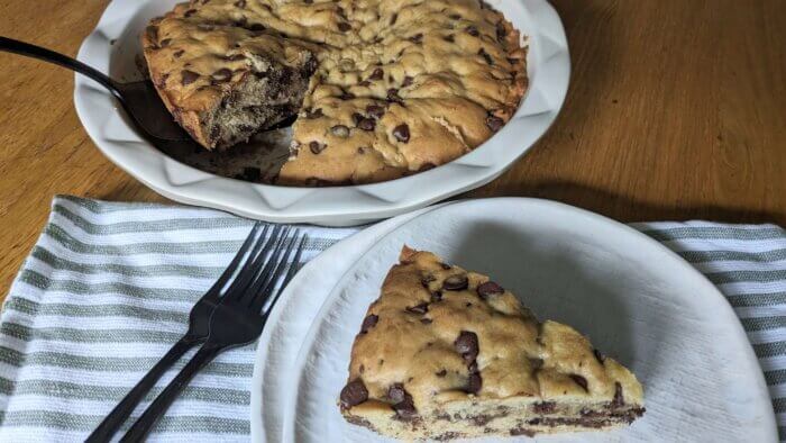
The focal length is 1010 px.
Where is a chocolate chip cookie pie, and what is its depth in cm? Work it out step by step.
Pixel: (474, 362)
Endpoints: (355, 340), (642, 398)
Size in pixels = √((642 − 355)² + (398 − 340)²) = 293 px
Real size ≈ 11.9 cm
Distance = focal length × real size / size in pixels = 1010 × 11.9 / 293 = 41.0 cm
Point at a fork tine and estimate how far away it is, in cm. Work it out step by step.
Pixel: (286, 277)
Endpoints: (264, 315), (308, 236)
Size in pixels = √((308 − 264)² + (315 − 236)²) = 90 px
Real size ≈ 4.3 cm
Distance = focal length × real size / size in pixels = 1010 × 4.3 / 90 = 48.3 cm
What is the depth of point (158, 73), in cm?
56.5
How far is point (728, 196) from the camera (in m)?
0.53
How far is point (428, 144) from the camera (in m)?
0.52
